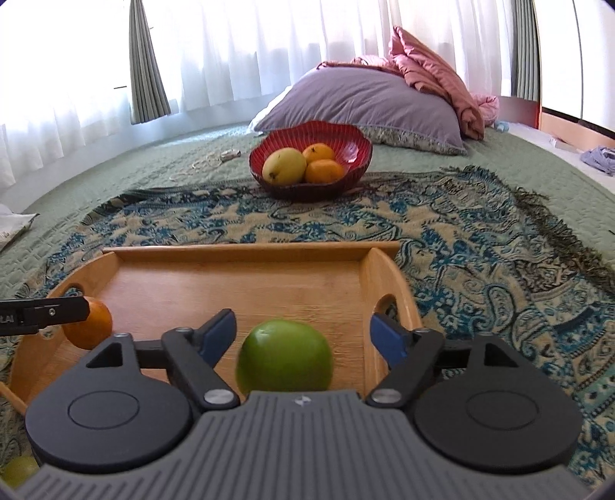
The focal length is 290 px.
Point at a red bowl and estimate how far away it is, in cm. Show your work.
Pixel: (353, 148)
Endpoints: (251, 171), (372, 151)
Size in the image = √((372 − 251)² + (171 − 151)²) = 123 px
True size ≈ 21.3 cm
Distance = focal length × true size ÷ size in the image = 290 × 21.3 ÷ 123 = 50.2 cm
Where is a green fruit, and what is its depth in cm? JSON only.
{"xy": [283, 355], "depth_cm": 12.4}
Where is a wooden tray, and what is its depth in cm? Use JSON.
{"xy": [331, 287], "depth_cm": 26.2}
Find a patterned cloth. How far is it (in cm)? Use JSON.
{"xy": [479, 266], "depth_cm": 25.4}
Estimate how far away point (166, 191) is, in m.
0.56
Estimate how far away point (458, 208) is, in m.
0.38
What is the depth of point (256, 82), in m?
1.41
